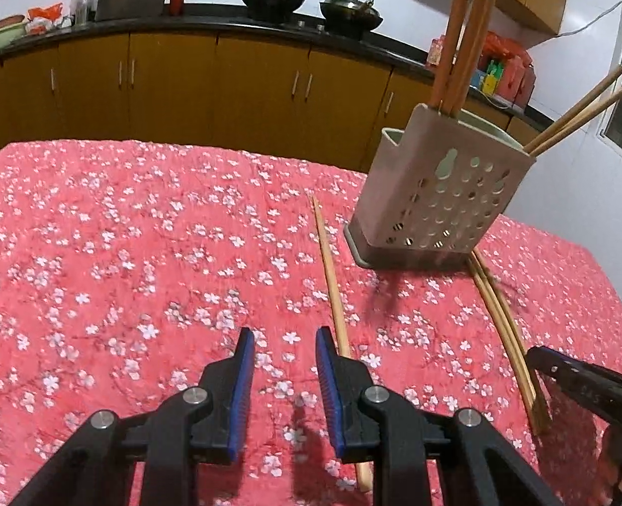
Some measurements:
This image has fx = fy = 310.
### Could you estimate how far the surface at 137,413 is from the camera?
Depth: 0.130 meters.

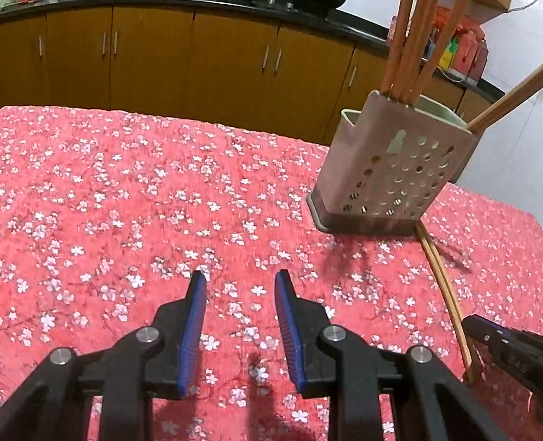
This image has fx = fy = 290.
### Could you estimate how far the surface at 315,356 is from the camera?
Depth: 0.077 meters.

